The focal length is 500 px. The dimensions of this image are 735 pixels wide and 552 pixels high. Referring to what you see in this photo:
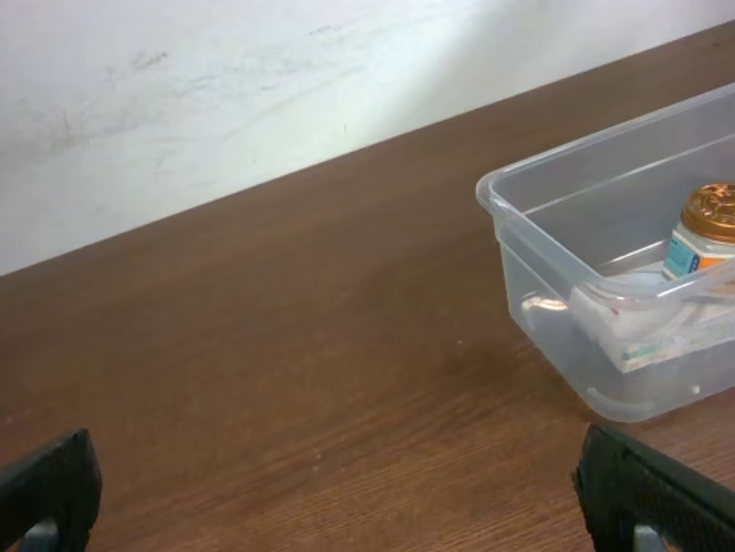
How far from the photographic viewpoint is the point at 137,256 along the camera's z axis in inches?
20.90

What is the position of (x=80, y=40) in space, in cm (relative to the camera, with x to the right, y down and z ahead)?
(-29.1, -23.9, 48.7)

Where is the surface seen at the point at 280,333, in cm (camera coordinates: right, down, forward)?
(-6.7, 4.4, 37.9)

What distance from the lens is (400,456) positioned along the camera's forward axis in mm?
275

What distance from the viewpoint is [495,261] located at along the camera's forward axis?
1.288 ft

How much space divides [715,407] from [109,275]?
0.52 meters

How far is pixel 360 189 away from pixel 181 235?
207 mm

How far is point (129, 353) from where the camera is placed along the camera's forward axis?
0.40 metres

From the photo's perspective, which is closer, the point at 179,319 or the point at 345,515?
the point at 345,515

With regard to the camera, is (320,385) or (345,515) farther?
(320,385)

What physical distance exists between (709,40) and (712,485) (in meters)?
0.77

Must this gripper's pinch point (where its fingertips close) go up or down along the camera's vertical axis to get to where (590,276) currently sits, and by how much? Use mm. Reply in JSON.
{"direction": "up", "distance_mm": 34}

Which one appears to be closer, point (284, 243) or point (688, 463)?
point (688, 463)

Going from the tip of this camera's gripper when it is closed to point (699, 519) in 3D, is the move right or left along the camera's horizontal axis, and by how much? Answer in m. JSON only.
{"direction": "right", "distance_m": 0.049}

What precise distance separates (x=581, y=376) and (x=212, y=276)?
1.090ft

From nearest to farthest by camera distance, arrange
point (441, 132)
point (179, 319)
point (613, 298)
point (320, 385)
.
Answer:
point (613, 298) < point (320, 385) < point (179, 319) < point (441, 132)

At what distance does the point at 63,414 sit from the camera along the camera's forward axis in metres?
0.36

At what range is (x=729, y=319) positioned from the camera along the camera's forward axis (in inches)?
8.86

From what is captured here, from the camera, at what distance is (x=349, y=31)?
55.7cm

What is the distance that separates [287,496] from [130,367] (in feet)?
0.63

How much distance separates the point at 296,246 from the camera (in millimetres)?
475

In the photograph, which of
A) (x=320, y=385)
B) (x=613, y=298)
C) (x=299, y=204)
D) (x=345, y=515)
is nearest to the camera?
(x=613, y=298)

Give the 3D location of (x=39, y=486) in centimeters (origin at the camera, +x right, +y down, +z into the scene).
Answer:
(-5.1, 3.3, 7.4)

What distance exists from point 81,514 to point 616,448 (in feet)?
0.31

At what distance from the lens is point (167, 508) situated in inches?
10.93

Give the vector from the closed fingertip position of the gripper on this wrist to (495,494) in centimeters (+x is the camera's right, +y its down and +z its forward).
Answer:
(6.9, 7.4, 15.3)

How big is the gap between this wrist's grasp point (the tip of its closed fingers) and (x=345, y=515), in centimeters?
18.3
